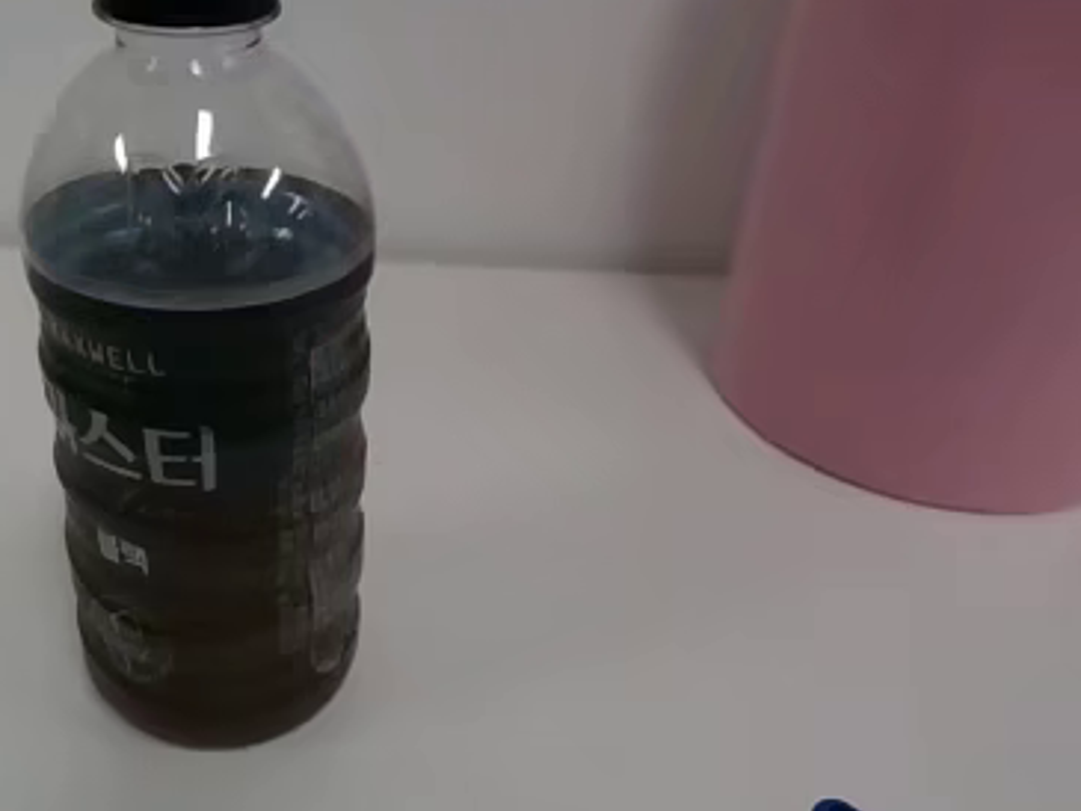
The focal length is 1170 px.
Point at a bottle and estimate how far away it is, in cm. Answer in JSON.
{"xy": [202, 321], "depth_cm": 20.5}
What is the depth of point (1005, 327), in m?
0.341
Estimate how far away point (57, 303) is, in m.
0.214
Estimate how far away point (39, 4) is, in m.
0.444
